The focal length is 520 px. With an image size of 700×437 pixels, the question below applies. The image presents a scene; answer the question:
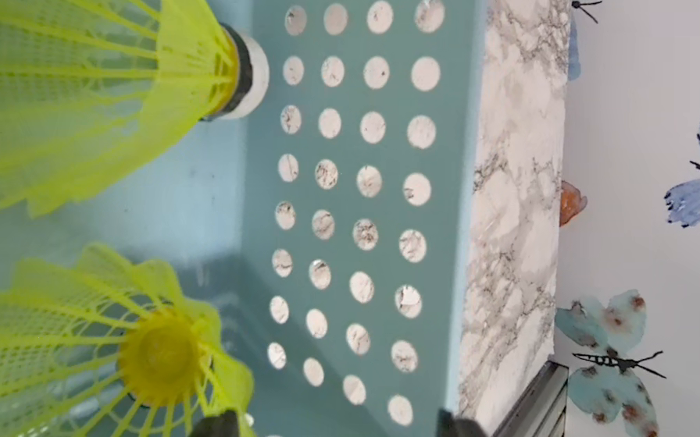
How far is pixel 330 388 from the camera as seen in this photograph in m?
0.176

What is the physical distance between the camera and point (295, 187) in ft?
0.569

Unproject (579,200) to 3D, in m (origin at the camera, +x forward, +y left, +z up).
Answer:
(0.584, -0.248, 0.022)

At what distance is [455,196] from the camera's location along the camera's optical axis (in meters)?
0.143

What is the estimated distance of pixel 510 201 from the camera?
1.383 ft

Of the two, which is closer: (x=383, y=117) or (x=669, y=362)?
(x=383, y=117)

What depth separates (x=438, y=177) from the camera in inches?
5.71

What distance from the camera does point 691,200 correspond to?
1.716 ft

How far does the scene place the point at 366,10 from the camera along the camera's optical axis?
148mm

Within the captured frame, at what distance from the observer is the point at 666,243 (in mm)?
545

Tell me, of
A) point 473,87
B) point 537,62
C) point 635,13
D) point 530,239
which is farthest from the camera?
point 635,13

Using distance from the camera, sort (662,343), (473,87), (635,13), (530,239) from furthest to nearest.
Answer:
(662,343), (635,13), (530,239), (473,87)

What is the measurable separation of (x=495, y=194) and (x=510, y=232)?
51mm

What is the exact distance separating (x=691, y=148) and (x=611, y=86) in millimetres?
90

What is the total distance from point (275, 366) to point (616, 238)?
49.0cm

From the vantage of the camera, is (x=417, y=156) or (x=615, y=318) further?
(x=615, y=318)

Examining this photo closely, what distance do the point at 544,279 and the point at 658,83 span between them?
0.704 ft

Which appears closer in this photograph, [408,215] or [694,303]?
[408,215]

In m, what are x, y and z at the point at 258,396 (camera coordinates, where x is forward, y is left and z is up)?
(0.179, 0.030, -0.053)

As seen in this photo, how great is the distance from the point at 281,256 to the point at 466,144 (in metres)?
0.074

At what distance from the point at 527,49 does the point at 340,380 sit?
325 millimetres

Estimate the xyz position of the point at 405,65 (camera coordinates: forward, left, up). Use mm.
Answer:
(145, -15, 41)

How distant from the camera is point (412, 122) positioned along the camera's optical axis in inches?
5.76
